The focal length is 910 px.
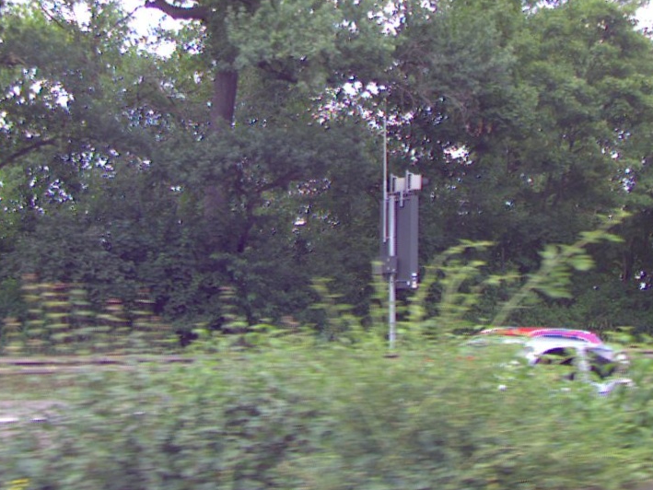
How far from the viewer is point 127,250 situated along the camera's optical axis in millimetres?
21987

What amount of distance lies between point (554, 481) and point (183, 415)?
1.68 metres

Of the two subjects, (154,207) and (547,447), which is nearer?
(547,447)

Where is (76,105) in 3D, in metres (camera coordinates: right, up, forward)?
(-5.69, 3.07, 20.22)

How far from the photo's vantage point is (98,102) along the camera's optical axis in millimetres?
19179

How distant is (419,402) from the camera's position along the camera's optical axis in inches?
164

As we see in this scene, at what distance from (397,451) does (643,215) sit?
31.3m

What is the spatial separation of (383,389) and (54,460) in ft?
5.36

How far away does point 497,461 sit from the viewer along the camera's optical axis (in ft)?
11.7

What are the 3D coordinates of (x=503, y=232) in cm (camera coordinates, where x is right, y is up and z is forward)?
(557, 35, 3119)

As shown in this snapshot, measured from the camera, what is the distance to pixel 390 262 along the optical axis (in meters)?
25.1

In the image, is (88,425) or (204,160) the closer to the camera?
(88,425)

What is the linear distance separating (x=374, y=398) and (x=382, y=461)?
0.92 feet

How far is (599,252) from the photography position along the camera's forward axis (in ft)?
115

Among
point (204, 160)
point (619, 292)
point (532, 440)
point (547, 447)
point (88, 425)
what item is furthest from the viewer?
point (619, 292)

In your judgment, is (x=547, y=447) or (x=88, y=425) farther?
(x=88, y=425)

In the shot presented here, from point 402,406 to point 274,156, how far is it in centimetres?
1770

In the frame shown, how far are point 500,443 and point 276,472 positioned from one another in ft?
3.78

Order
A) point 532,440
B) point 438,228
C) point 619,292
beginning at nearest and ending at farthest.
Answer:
point 532,440, point 438,228, point 619,292

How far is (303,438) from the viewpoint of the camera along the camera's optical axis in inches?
189

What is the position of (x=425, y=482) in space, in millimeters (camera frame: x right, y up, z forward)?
(396, -955, 3874)

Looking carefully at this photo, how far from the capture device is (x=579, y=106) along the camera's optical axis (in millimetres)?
29857

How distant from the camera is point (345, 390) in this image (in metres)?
4.23
